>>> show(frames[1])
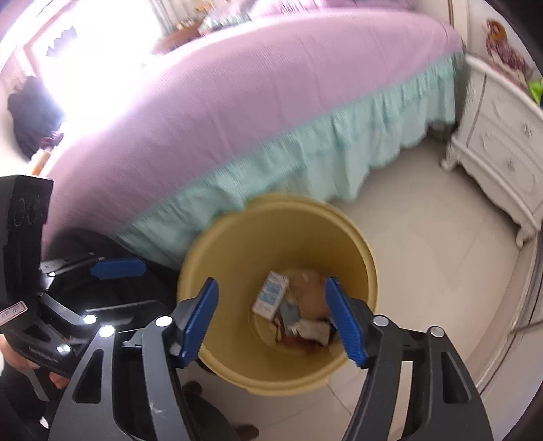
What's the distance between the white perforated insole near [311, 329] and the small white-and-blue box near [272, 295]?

127 millimetres

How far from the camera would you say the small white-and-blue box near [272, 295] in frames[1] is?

483 millimetres

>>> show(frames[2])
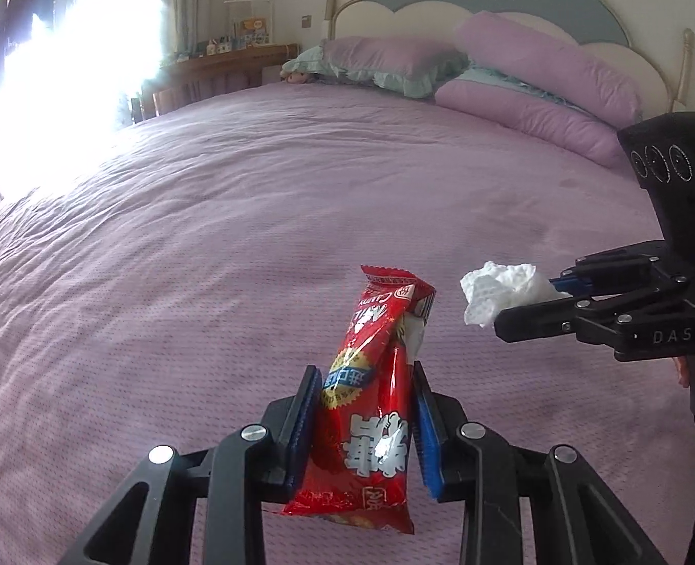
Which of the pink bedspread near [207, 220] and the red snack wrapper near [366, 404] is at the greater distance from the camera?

the pink bedspread

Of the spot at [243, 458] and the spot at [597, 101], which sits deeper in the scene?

the spot at [597, 101]

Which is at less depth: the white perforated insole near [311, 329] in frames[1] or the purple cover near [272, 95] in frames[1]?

the purple cover

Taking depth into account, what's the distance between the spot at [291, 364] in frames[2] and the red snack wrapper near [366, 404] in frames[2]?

101 millimetres

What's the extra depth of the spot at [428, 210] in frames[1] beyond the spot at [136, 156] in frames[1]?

320 millimetres

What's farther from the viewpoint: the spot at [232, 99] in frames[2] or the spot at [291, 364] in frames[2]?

the spot at [232, 99] in frames[2]

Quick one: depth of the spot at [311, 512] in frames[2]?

79 millimetres

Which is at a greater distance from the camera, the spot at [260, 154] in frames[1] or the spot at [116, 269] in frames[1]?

the spot at [260, 154] in frames[1]

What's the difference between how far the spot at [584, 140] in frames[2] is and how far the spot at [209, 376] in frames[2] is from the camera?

416 millimetres

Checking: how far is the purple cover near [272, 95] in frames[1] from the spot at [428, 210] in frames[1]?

578 millimetres

